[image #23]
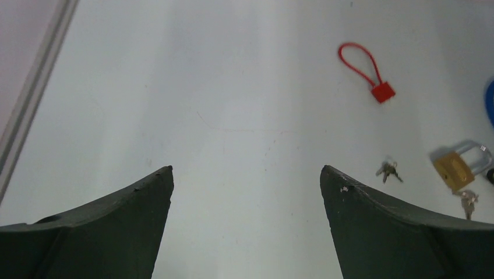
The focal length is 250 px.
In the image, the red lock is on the right.
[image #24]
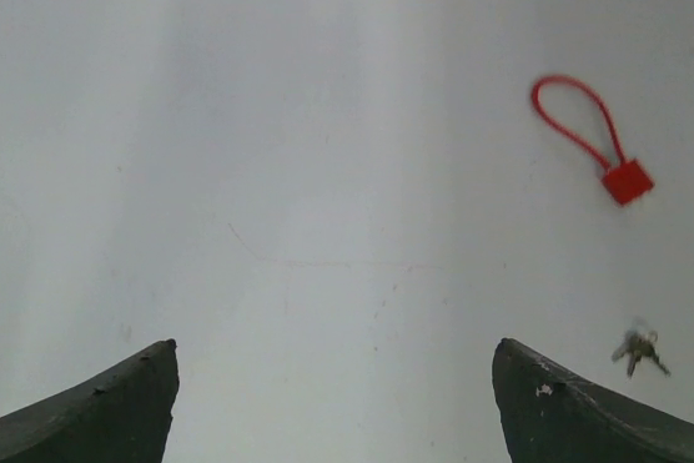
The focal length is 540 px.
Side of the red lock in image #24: right.
